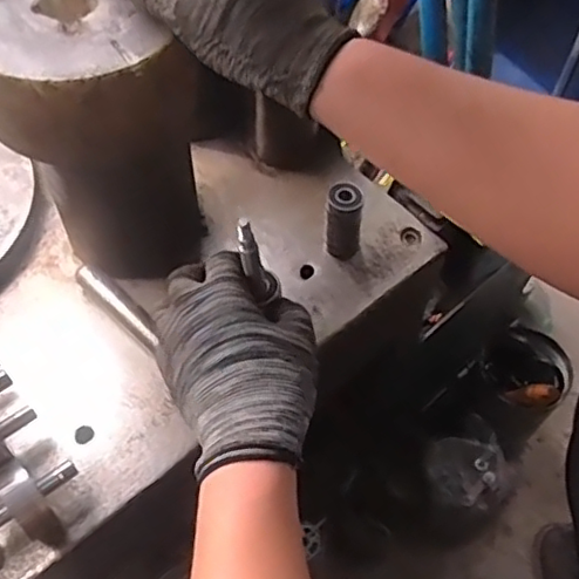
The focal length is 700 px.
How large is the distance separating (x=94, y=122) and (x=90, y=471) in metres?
0.24

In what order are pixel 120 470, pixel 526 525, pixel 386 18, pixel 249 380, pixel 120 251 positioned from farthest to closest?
pixel 526 525, pixel 386 18, pixel 120 251, pixel 120 470, pixel 249 380

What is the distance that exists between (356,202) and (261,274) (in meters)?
0.14

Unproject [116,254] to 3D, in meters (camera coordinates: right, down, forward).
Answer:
(-0.140, -0.027, 0.577)

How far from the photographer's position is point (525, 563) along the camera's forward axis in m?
0.90

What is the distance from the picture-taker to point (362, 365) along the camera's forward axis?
0.92m

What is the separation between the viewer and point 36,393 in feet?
1.79

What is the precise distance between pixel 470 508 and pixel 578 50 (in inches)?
32.27

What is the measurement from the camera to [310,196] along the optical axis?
25.90 inches

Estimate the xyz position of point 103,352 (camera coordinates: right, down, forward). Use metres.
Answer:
(-0.149, 0.052, 0.568)

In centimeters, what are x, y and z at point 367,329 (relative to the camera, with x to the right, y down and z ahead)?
(10.3, 5.4, 90.9)

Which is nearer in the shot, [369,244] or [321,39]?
[321,39]

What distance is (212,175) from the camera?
664 mm

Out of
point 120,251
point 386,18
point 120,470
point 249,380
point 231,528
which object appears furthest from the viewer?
point 386,18

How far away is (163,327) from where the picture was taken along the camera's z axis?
0.47 m

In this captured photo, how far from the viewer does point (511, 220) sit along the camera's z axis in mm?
392

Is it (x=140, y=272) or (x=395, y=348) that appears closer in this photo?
(x=140, y=272)

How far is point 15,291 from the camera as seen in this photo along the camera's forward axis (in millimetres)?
590

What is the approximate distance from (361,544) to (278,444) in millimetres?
552

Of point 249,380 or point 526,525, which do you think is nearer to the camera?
point 249,380

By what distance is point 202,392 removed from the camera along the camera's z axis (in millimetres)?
424

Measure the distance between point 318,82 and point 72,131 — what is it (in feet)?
0.53

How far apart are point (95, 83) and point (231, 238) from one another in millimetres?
226
